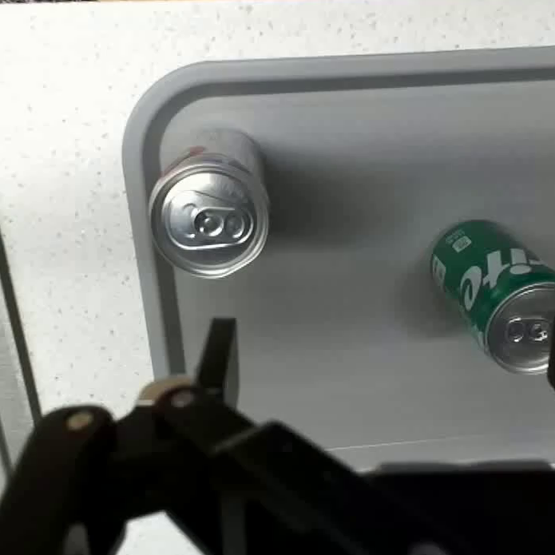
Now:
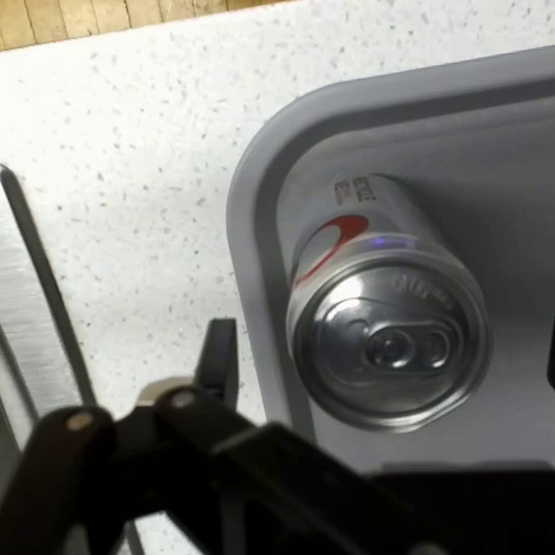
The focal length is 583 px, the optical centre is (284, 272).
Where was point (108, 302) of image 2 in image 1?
[28, 205]
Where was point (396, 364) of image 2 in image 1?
[212, 233]
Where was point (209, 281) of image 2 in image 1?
[107, 196]
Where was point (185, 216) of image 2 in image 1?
[92, 144]
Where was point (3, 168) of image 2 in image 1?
out of view
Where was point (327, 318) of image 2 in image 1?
[173, 201]
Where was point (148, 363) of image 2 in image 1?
[53, 254]
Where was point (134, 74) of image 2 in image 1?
[61, 36]
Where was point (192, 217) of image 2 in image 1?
[97, 146]
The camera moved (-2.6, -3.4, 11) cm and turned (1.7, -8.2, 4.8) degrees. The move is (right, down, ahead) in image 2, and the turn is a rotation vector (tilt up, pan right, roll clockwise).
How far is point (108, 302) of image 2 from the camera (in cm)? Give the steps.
Same point in image 1: (28, 205)
Lens distortion: small
Without the rotation = (28, 205) rotated by (-1.7, 8.2, -4.8) degrees = (119, 243)
Disparity in y = 243 − 302 = -59 px
Pixels from centre = 243 − 272 = -29 px
Depth = (focal length × move down − pixels from centre × move ahead) ÷ disparity = (583 × (-3.4) − (-29) × 11) ÷ (-59) = (-1982.2 − (-319)) ÷ (-59) = -1663.2 ÷ (-59) = 28.2 cm
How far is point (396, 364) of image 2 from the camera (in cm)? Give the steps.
Same point in image 1: (212, 233)
Lens distortion: small
Without the rotation = (212, 233) rotated by (-1.7, 8.2, -4.8) degrees = (293, 253)
Disparity in y = 253 − 364 = -111 px
Pixels from centre = 253 − 272 = -19 px
Depth = (focal length × move down − pixels from centre × move ahead) ÷ disparity = (583 × (-3.4) − (-19) × 11) ÷ (-111) = (-1982.2 − (-209)) ÷ (-111) = -1773.2 ÷ (-111) = 16.0 cm
